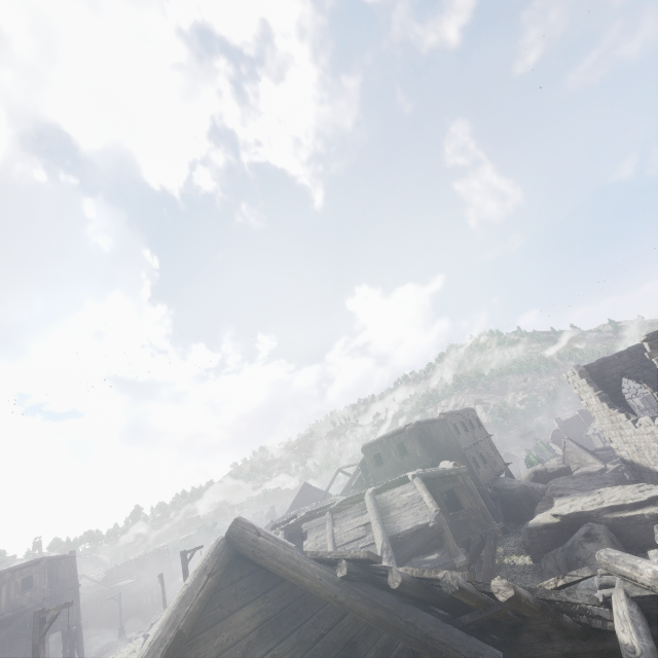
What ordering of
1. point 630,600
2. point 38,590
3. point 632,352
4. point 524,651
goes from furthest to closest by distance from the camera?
point 38,590 → point 632,352 → point 524,651 → point 630,600

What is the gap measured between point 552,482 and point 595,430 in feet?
152

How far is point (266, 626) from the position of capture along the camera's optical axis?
5.29 m

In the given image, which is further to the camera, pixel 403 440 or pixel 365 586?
pixel 403 440

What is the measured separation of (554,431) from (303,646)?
80805mm

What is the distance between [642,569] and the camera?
539 cm

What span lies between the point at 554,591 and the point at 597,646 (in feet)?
10.2

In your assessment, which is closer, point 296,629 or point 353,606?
point 353,606

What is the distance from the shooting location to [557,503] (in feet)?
56.2

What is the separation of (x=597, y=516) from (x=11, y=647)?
1638 inches

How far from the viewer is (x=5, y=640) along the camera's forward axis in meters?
25.5

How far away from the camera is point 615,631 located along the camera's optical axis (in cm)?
505

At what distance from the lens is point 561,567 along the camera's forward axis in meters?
14.5

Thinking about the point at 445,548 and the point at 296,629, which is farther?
the point at 445,548

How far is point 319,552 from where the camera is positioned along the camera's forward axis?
211 inches

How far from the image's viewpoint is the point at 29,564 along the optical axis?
27.0m

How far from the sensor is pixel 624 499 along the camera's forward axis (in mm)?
15070

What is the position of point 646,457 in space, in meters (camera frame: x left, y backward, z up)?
(-17.62, -18.28, -7.11)

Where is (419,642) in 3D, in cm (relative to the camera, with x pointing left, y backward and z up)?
(-127, -458, -436)

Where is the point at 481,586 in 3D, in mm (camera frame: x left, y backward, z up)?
(-2065, -4449, -3483)

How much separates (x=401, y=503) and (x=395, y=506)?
0.31 m

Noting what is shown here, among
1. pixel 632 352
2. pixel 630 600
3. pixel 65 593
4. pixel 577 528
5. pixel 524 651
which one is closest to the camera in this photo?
pixel 630 600

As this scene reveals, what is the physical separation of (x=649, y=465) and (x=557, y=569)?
29.9ft
